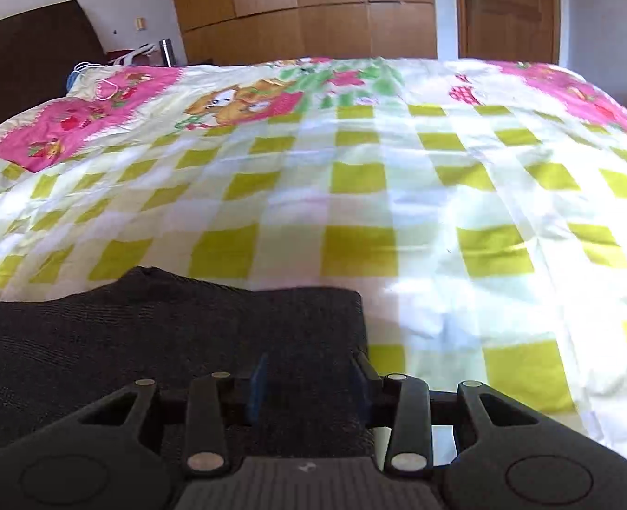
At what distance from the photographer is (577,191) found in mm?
286

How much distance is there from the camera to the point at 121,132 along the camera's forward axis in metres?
0.685

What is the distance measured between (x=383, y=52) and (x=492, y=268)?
85.03 inches

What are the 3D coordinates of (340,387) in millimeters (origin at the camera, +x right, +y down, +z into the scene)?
(13, 61, 153)

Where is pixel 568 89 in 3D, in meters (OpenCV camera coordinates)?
(0.681, -0.458, 0.662)

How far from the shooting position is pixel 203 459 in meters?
0.053

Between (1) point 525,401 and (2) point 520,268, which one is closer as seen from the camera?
(1) point 525,401

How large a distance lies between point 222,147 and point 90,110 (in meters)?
0.715

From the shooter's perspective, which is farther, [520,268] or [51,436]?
[520,268]

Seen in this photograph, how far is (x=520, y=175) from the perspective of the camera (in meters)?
0.319

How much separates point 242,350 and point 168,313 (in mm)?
60

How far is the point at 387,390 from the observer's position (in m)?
0.093

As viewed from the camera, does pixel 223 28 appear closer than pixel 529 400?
No

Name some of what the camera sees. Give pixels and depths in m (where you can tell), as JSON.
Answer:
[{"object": "dark headboard", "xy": [2, 72]}, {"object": "dark grey pants", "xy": [141, 328], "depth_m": 0.192}, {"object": "checked bed cover", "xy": [397, 188], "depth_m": 0.322}, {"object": "door", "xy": [508, 3]}]

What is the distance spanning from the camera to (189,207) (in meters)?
0.341

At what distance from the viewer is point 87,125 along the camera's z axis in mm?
758

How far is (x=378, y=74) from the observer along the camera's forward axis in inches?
28.74

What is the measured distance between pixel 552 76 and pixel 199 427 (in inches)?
47.66
